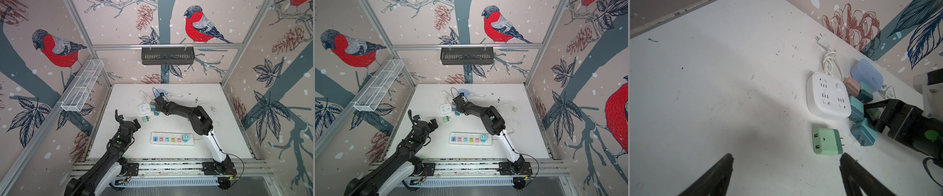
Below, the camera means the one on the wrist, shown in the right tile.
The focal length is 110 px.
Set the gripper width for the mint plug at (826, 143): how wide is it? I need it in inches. Best guess: 2 inches.
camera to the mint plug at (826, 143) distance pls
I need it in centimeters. It's 19 centimeters away.
